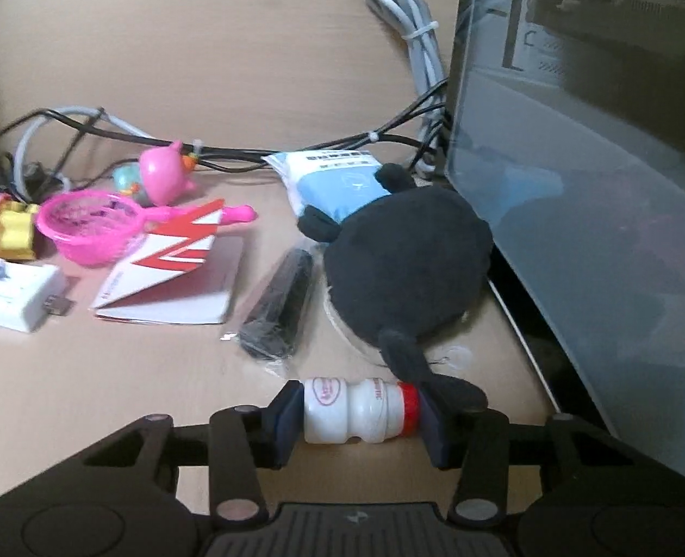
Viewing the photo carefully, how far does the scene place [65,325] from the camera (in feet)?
0.645

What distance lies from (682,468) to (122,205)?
33.6 centimetres

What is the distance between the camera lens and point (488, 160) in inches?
8.83

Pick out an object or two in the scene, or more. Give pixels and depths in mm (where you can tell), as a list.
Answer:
- red cap (409, 409)
- computer case (624, 172): 113 mm

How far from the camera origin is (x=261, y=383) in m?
0.179

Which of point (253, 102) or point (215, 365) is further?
point (253, 102)

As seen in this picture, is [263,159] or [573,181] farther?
[263,159]

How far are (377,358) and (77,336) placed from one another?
0.166 meters

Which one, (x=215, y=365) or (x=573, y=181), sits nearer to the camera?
(x=573, y=181)

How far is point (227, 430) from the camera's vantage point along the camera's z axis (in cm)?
8.4

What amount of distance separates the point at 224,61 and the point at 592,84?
0.969ft

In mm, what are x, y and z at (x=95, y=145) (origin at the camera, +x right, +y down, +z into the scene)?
(-245, -134, 335)

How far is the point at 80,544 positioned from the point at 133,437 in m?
0.038

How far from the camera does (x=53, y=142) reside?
32.0 centimetres

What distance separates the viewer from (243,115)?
0.340 m

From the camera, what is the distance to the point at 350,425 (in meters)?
0.131

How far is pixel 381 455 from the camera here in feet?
0.504

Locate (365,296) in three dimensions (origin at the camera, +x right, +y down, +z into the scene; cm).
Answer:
(1.0, 0.8, 17.9)
